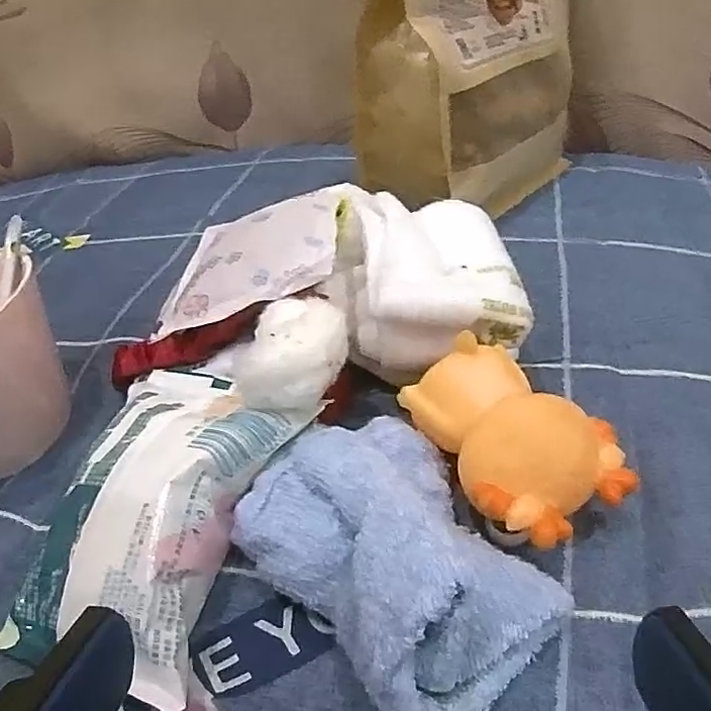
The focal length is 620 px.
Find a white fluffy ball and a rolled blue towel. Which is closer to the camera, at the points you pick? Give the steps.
White fluffy ball: pixel (295, 348), depth ≈ 21.9 cm
Rolled blue towel: pixel (396, 587), depth ≈ 16.7 cm
Compare the depths: 16.7 < 21.9
Answer: rolled blue towel
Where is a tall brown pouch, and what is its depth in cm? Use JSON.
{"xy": [468, 42], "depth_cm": 31.3}
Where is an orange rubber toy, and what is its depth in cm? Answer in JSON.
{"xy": [516, 444], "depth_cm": 19.8}
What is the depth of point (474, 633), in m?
0.169
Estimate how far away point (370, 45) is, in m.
0.308
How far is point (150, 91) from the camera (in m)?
0.499
